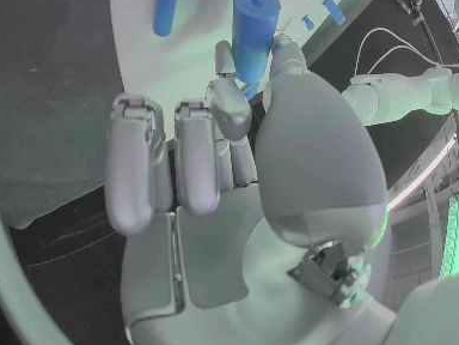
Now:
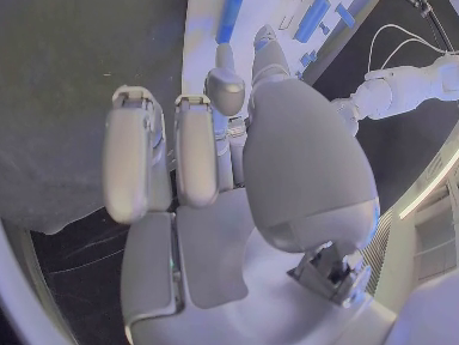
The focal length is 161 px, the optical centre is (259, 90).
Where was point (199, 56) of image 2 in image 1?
[137, 47]
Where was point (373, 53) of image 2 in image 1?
[361, 56]
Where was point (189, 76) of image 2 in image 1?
[129, 70]
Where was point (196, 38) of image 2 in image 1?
[129, 23]
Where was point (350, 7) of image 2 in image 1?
[341, 3]
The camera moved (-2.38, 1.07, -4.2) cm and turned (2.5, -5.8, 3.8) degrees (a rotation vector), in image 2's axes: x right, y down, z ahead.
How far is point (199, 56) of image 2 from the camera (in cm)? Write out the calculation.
Match in image 1: (137, 47)
Lens distortion: too large to triangulate
Estimated depth ~ 15.4 cm
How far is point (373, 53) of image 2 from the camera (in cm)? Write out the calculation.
Match in image 1: (361, 56)
Lens distortion: too large to triangulate
Estimated depth ~ 63.2 cm
